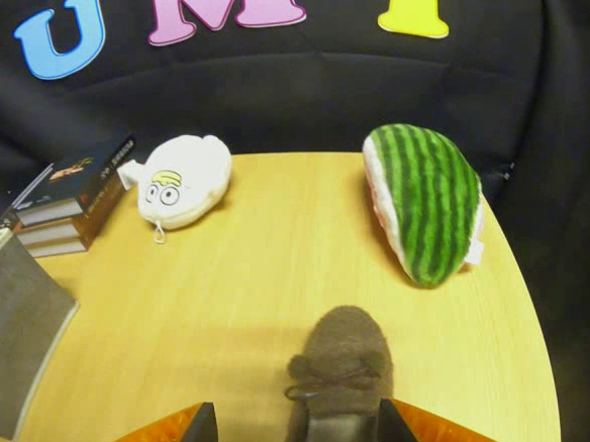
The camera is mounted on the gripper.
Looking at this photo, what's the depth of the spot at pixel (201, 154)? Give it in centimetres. About 51.7 cm from the camera.
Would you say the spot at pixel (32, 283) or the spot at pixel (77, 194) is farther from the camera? Looks like the spot at pixel (77, 194).
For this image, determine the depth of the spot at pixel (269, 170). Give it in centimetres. Around 65.6 cm.
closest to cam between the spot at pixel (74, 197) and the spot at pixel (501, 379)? The closer one is the spot at pixel (501, 379).
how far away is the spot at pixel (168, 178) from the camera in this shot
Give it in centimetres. It's 48.5 cm away.
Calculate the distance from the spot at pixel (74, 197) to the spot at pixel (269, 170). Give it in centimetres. About 36.9 cm.
